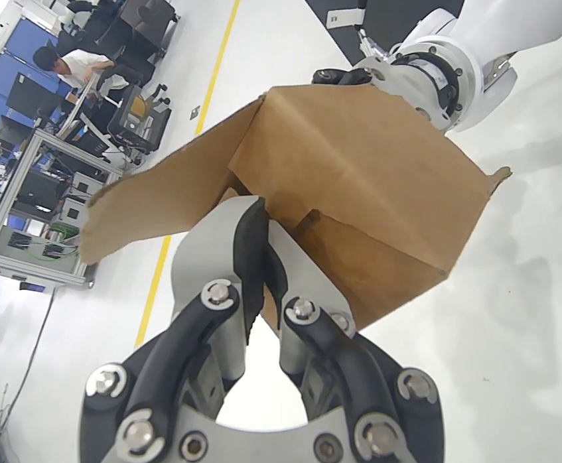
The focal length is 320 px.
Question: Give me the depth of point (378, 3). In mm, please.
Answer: 974

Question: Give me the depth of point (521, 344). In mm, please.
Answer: 319

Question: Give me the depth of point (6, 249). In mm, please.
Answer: 2381

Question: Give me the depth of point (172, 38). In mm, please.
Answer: 4012

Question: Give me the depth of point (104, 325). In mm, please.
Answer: 2374

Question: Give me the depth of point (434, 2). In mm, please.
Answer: 940

